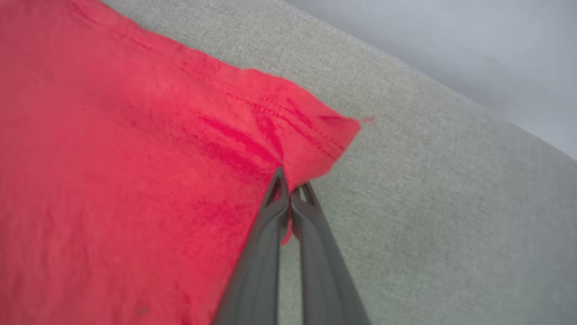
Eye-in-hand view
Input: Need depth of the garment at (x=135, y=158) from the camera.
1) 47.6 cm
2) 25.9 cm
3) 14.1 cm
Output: 3) 14.1 cm
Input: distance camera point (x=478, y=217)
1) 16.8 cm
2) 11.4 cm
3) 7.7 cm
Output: 1) 16.8 cm
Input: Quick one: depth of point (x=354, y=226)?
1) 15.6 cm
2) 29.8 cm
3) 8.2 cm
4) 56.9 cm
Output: 1) 15.6 cm
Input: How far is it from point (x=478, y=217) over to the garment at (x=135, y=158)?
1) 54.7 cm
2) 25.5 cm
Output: 2) 25.5 cm
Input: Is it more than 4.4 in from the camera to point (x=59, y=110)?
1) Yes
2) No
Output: 1) Yes
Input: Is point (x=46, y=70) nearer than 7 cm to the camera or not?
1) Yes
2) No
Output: 2) No
